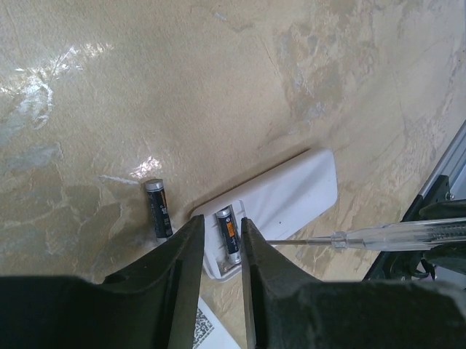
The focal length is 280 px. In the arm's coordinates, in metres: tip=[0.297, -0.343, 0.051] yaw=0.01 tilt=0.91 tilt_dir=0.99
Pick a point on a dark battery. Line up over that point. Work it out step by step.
Dark battery: pixel (223, 214)
Where the gripper would land: (188, 208)
Gap right in the image ~ 0.020 m
Gap up in the image ~ -0.005 m
Image right, in the arm's axes = (cos(yaw), sin(yaw)) = (cos(0.01), sin(0.01)) = (1.000, 0.010)
Image up, in the arm's axes = (-sin(yaw), cos(yaw)) = (-0.010, 1.000)
Move = gap right * image right + gap up * image up = 0.020 * (1.000, 0.010) + (-0.005) * (-0.010, 1.000) = (0.020, -0.005) m
New position = tip + move = (0.297, -0.343) + (0.020, -0.005) = (0.317, -0.348) m
Length of the move = sqrt(0.020**2 + (-0.005)**2) = 0.021 m
Lined up before the move (within 0.02 m)? 0.021 >= 0.02, so no
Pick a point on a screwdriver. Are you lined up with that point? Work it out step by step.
Screwdriver: pixel (421, 235)
Where the gripper would land: (188, 208)
Gap right in the image ~ 0.057 m
Gap up in the image ~ 0.001 m
Image right, in the arm's axes = (cos(yaw), sin(yaw)) = (cos(0.01), sin(0.01)) = (1.000, 0.010)
Image up, in the arm's axes = (-sin(yaw), cos(yaw)) = (-0.010, 1.000)
Move = gap right * image right + gap up * image up = 0.057 * (1.000, 0.010) + 0.001 * (-0.010, 1.000) = (0.057, 0.002) m
New position = tip + move = (0.297, -0.343) + (0.057, 0.002) = (0.354, -0.341) m
Length of the move = sqrt(0.057**2 + 0.002**2) = 0.057 m
Lined up (within 0.02 m)? 0.057 >= 0.02, so no
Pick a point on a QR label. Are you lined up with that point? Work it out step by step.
QR label: pixel (202, 329)
Where the gripper would land: (188, 208)
Gap right in the image ~ -0.001 m
Gap up in the image ~ -0.073 m
Image right, in the arm's axes = (cos(yaw), sin(yaw)) = (cos(0.01), sin(0.01)) = (1.000, 0.010)
Image up, in the arm's axes = (-sin(yaw), cos(yaw)) = (-0.010, 1.000)
Move = gap right * image right + gap up * image up = -0.001 * (1.000, 0.010) + (-0.073) * (-0.010, 1.000) = (0.000, -0.073) m
New position = tip + move = (0.297, -0.343) + (0.000, -0.073) = (0.297, -0.416) m
Length of the move = sqrt(0.000**2 + (-0.073)**2) = 0.073 m
Lined up (within 0.02 m)? 0.073 >= 0.02, so no
